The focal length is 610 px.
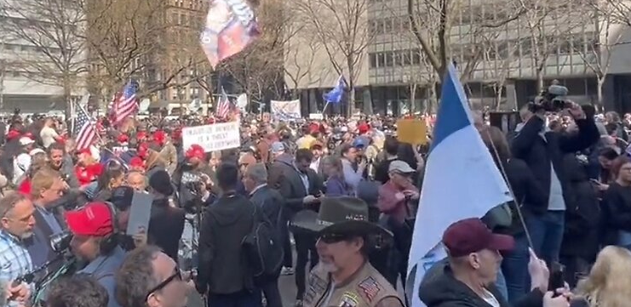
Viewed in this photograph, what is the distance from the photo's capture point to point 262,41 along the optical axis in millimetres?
38371

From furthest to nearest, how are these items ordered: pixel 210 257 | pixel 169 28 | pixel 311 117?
pixel 311 117, pixel 169 28, pixel 210 257

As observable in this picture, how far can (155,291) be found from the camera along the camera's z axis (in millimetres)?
2670

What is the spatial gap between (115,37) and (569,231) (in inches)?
764

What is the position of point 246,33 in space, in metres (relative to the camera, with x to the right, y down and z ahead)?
(-1.46, -2.53, 12.58)

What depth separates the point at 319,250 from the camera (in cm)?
318

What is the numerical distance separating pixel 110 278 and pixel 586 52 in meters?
40.6

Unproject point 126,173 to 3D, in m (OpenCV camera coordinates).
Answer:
(-2.37, 0.26, 7.40)

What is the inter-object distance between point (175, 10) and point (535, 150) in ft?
83.2

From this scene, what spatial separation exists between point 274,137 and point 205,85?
20819 millimetres

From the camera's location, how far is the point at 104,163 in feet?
31.8

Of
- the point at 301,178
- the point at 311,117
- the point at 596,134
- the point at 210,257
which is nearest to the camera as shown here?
the point at 210,257

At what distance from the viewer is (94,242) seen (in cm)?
361

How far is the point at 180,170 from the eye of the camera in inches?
380

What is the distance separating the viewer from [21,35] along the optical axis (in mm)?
28695

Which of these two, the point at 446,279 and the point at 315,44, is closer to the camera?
the point at 446,279

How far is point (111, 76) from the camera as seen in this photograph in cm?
2176

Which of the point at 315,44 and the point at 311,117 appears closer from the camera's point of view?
the point at 311,117

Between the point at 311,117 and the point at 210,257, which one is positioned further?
the point at 311,117

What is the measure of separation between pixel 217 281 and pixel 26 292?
87.6 inches

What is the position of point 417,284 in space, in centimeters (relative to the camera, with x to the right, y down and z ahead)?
(54, 70, 340)

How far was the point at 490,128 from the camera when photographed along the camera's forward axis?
20.9ft

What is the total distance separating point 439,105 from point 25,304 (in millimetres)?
2582
